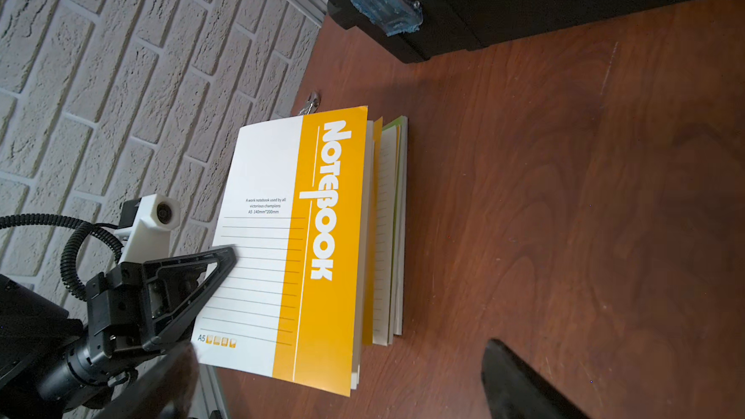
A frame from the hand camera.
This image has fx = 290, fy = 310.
left/right shift for the notebook at x=286, y=321: left: 4.4 cm
fingers to the notebook at x=286, y=321 forward along the tool axis: 9.3 cm
